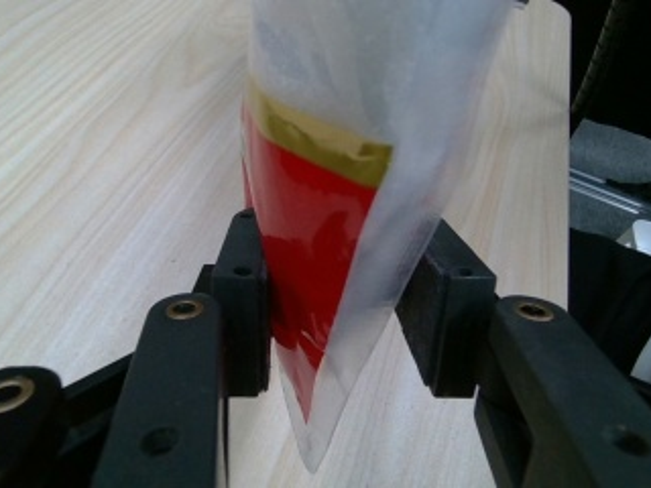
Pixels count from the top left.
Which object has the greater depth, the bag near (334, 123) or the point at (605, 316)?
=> the point at (605, 316)
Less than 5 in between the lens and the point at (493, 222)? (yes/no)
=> no
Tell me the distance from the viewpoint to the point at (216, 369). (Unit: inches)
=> around 2.4 in
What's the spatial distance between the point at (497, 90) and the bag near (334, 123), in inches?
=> around 12.1 in
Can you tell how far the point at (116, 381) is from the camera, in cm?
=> around 6.8 cm
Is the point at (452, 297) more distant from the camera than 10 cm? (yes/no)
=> no
